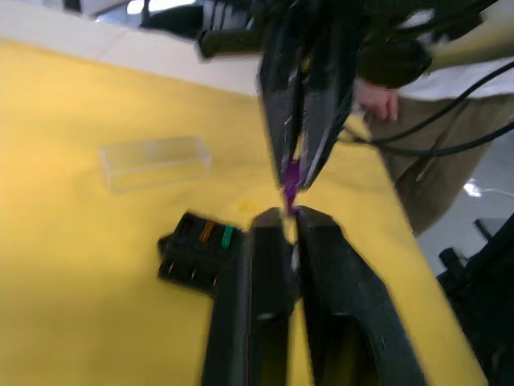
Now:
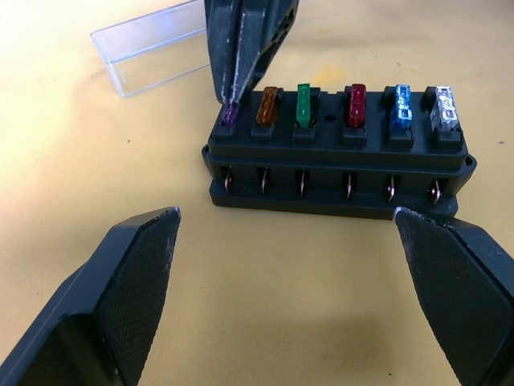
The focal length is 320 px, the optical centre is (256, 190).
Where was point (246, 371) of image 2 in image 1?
out of view
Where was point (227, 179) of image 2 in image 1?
[172, 266]
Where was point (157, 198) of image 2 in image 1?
[121, 270]
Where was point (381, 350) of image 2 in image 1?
out of view
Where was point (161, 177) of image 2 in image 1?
[126, 256]
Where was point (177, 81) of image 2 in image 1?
[149, 190]
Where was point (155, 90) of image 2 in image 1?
[132, 193]
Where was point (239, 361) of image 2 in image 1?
out of view
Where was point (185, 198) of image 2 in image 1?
[139, 273]
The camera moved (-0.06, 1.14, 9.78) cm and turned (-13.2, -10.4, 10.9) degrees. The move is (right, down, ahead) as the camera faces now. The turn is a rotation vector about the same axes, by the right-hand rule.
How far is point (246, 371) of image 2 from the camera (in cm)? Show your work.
Same point in image 1: out of view, so can't triangulate
Estimated depth ≈ 9.9 cm
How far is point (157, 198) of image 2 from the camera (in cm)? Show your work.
Same point in image 1: (121, 270)
Lens distortion: small
Corrected for the turn = (121, 270) rotated by (13.2, 10.4, -10.9) degrees = (198, 209)
Parallax in x = 198 − 157 = 41 px
Pixels from centre = 198 − 256 = -58 px
Depth = (focal length × move right − pixels from centre × move ahead) / parallax = (320 × (-0.06) − (-58) × 9.78) / 41 = (-19.2 − (-567.24)) / 41 = 548.04 / 41 = 13.4 cm
